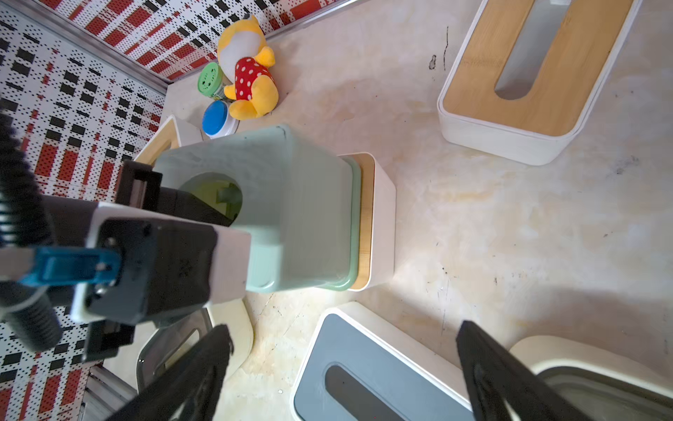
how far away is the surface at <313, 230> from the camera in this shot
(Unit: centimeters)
17.4 cm
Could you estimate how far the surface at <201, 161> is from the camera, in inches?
7.8 in
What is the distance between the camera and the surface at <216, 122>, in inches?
19.5 in
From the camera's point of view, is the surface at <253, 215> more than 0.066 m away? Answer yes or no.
yes
